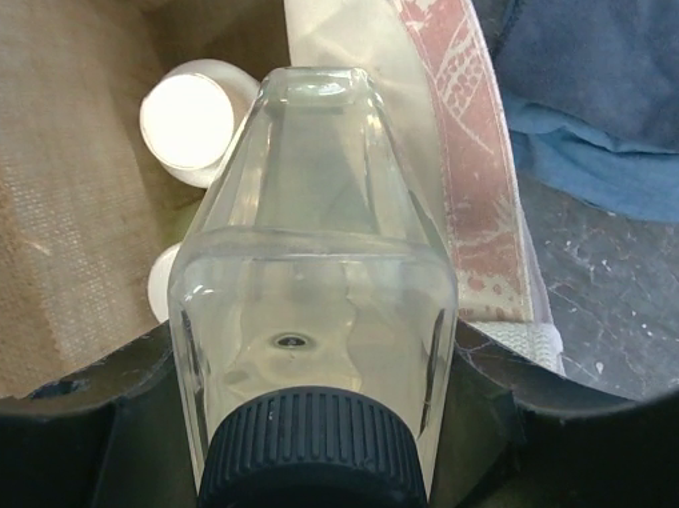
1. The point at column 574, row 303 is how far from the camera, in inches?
16.2 in.
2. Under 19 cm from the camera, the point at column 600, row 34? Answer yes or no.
No.
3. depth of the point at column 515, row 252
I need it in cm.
16.8 cm.
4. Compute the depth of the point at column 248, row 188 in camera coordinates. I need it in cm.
11.6 cm.
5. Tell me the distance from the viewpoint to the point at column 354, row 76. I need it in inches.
7.2 in.
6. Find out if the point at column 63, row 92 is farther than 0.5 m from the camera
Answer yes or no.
No.
